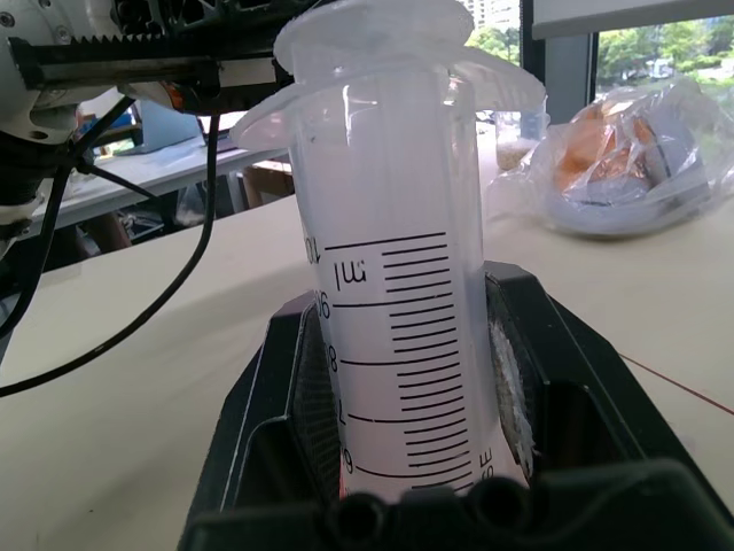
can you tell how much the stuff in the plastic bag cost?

No, the price can't be told from this photo.

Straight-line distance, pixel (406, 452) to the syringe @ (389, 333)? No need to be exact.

Around 2 cm

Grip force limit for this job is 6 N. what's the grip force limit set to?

6 N

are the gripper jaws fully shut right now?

No, they're held apart with the syringe between them.

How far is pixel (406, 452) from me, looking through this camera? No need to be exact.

Around 8 cm

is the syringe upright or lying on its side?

It's upright, with the flanged end at the top.

